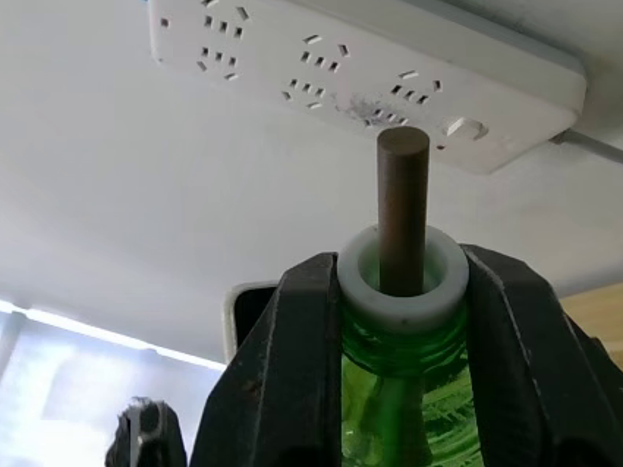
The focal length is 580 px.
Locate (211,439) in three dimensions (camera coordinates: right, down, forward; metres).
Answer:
(-0.010, 0.022, 0.062)

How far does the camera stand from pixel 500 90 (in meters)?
0.22

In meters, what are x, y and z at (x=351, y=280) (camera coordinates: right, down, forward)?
(0.006, 0.007, 0.088)

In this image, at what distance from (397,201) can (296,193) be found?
1.284 ft

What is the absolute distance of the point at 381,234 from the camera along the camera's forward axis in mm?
86

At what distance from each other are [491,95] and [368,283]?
0.16m

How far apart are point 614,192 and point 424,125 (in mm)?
142

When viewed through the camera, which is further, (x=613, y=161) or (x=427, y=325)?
(x=613, y=161)

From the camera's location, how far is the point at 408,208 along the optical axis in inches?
3.09

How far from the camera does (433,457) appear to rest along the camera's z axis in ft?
0.33

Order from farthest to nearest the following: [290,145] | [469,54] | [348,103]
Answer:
[290,145] → [348,103] → [469,54]

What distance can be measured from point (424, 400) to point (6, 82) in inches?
16.57

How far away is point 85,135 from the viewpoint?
18.57 inches

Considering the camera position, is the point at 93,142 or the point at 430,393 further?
the point at 93,142

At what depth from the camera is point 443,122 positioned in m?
0.25

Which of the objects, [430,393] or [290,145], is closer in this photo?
[430,393]

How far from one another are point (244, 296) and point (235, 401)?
14.9cm

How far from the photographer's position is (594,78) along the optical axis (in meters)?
0.24

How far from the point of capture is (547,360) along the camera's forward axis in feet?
0.21

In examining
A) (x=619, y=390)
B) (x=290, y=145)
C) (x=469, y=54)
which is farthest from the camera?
(x=290, y=145)

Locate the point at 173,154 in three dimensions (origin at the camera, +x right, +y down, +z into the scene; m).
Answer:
(-0.108, -0.063, 0.457)

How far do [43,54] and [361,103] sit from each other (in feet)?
0.73

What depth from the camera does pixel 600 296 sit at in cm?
44.7
